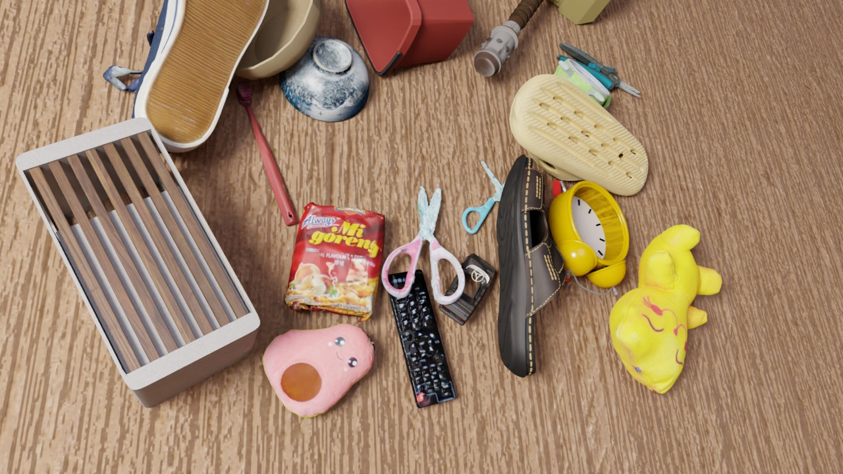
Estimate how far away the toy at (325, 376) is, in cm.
61.6
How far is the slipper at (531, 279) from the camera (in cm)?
70.5
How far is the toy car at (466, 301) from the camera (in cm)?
70.1
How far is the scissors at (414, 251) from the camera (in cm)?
71.1
